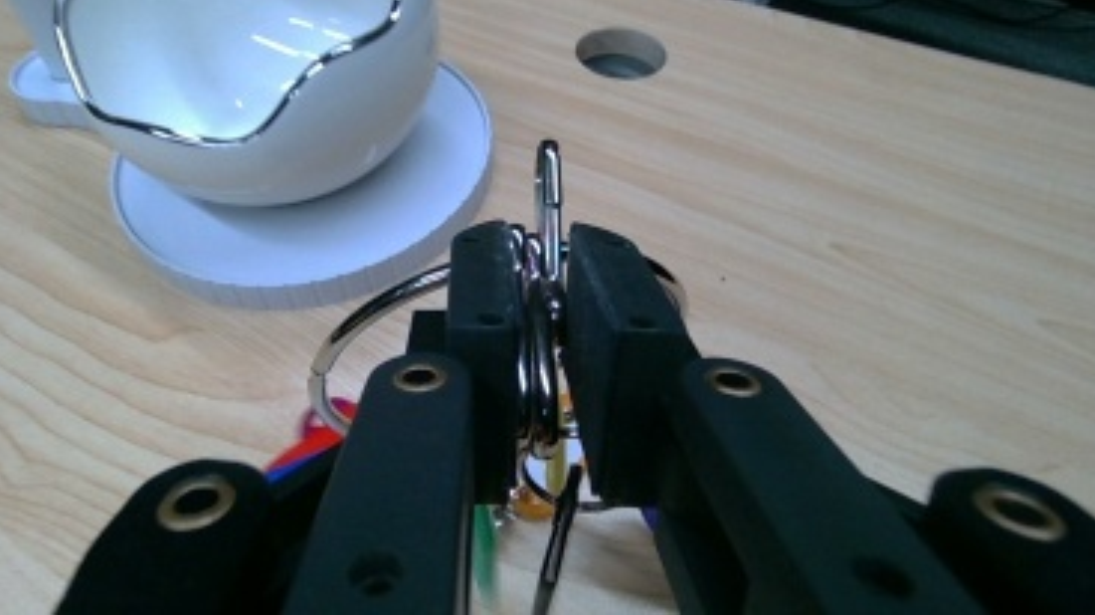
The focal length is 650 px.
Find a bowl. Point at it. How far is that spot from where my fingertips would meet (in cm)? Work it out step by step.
Where the fingertips would meet: at (536, 294), depth ≈ 11.2 cm
Bowl: at (246, 19), depth ≈ 29.4 cm
Forward = object depth − fingertip depth = 29.4 − 11.2 = 18.2 cm
Right of the fingertips ≈ -11.7 cm
Down from the fingertips ≈ -11.4 cm
Straight-line distance = √(forward² + right² + down²) = √(18.2² + (-11.7)² + (-11.4)²) = 24.5 cm
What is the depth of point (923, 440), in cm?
21.3
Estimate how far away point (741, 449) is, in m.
0.060
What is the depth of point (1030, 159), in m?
0.298
